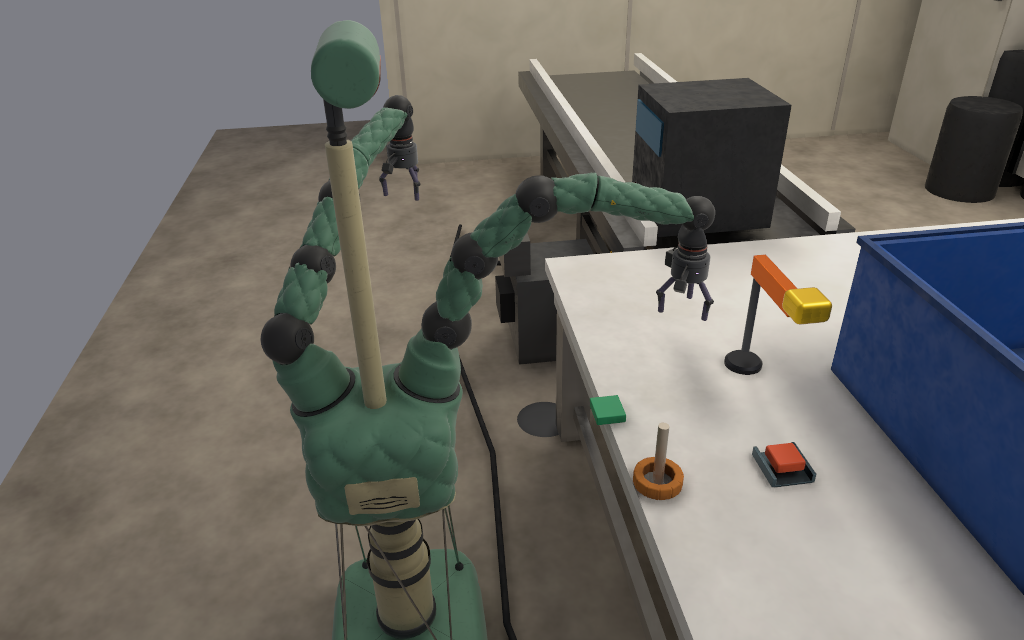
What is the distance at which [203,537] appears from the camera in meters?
2.751

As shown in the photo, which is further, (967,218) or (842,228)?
(967,218)

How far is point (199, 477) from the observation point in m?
3.017

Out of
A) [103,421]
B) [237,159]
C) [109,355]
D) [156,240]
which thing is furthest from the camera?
[237,159]

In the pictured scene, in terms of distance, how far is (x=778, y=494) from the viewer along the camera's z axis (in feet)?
5.927

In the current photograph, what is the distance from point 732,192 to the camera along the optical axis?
2968 mm

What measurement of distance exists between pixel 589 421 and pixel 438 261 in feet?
5.914

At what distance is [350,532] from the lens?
9.044 feet

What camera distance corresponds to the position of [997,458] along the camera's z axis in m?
1.590

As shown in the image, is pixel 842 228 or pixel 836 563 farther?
pixel 842 228

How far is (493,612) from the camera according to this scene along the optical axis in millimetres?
2455

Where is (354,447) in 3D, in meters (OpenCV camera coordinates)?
(-0.349, 0.283, 1.679)

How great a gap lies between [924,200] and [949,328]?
157.85 inches

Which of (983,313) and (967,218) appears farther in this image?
(967,218)

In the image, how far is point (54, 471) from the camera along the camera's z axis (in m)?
3.064

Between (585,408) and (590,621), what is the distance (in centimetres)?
89.2

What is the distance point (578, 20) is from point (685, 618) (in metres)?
4.924

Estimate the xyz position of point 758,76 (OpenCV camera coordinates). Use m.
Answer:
(1.948, -1.924, 5.984)

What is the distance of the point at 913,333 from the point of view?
1.829 meters

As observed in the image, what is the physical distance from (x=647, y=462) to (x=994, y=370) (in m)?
0.769

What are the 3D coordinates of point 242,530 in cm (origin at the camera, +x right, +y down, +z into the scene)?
(-98.8, 77.2, 277.6)

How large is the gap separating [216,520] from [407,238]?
2418 millimetres

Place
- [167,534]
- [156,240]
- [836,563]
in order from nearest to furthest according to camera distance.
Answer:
[836,563]
[167,534]
[156,240]
